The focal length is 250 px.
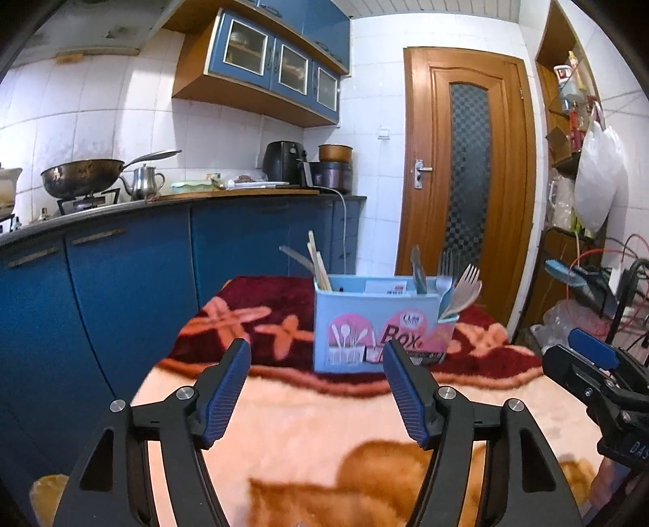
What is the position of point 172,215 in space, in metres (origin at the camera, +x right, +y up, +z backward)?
(-0.402, 0.169, -0.590)

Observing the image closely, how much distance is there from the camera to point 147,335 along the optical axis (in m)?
0.58

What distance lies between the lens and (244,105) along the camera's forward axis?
111.4 cm

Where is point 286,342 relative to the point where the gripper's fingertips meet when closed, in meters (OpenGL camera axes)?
(-0.046, -0.059, -0.220)

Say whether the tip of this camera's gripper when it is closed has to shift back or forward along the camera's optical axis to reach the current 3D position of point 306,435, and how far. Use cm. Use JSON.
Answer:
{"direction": "forward", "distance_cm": 7.2}

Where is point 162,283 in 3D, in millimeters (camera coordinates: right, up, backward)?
(-441, -17, -609)

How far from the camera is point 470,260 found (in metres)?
1.34

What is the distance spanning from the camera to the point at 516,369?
0.27m

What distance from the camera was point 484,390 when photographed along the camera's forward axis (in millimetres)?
244

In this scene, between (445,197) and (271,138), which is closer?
(445,197)

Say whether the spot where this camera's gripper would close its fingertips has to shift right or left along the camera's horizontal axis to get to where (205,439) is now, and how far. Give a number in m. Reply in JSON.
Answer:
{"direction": "left", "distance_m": 0.035}

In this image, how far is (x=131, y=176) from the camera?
773 millimetres

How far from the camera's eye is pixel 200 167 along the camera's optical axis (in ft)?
3.61

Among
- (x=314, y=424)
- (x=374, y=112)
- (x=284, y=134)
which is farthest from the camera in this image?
(x=284, y=134)

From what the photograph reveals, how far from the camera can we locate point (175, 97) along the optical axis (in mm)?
824

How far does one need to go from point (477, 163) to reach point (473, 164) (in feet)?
0.09

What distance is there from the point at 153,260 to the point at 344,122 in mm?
1561

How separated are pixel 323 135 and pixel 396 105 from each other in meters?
0.59

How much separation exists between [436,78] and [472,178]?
2.261ft

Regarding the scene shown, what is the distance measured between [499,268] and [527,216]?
0.38m

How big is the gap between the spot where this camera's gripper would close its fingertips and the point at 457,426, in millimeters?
85

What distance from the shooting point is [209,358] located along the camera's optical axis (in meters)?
0.30

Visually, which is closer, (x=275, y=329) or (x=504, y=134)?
(x=275, y=329)

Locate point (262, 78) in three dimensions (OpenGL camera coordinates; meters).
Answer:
(-0.269, 0.942, -0.888)

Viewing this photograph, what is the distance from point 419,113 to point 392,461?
163.0 centimetres

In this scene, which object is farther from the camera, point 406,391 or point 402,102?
point 402,102

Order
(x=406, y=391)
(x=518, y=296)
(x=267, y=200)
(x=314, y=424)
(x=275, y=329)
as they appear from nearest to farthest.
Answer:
(x=406, y=391), (x=314, y=424), (x=275, y=329), (x=267, y=200), (x=518, y=296)
